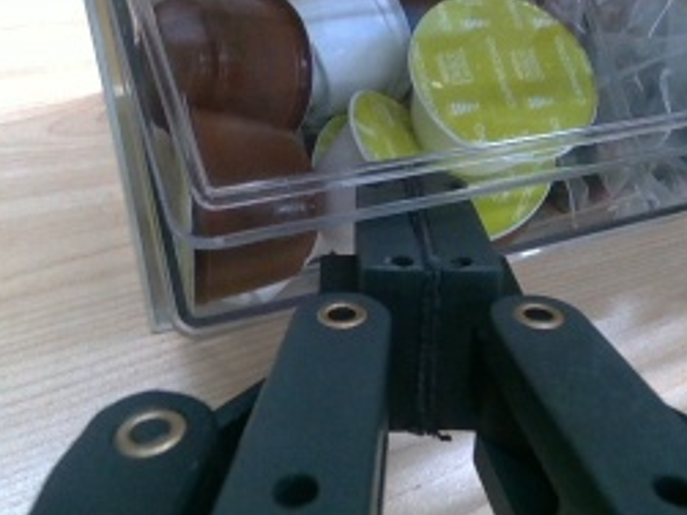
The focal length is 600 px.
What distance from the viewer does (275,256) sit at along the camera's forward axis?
117 mm

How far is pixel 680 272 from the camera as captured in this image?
0.824 ft

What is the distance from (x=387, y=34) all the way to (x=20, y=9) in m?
0.214

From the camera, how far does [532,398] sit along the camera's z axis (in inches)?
2.56

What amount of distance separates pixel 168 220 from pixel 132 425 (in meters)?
0.062

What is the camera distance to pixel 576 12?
0.193 meters

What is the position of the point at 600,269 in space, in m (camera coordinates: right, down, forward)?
(0.108, 0.005, 0.245)

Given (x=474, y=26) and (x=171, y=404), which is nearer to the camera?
(x=171, y=404)

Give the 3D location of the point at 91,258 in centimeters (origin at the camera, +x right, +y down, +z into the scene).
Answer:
(-8.9, 0.0, 21.3)

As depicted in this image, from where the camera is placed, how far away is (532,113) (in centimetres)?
15.3

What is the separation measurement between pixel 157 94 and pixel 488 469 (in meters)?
0.098

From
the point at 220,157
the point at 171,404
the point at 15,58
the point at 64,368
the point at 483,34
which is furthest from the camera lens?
the point at 15,58

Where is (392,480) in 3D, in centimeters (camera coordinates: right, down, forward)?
(1.5, 6.8, 18.4)

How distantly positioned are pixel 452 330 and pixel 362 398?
0.029m

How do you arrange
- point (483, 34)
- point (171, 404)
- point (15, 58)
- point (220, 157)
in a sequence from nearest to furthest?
1. point (171, 404)
2. point (220, 157)
3. point (483, 34)
4. point (15, 58)

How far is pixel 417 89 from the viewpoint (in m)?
0.150

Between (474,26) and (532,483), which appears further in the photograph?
(474,26)

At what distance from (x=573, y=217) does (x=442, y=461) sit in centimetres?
8.7

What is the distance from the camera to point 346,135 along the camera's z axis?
15.6 cm

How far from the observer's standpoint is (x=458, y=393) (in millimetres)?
90

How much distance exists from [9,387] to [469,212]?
0.497 ft

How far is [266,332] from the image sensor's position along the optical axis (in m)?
0.207

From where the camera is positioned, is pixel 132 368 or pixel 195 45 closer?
pixel 195 45
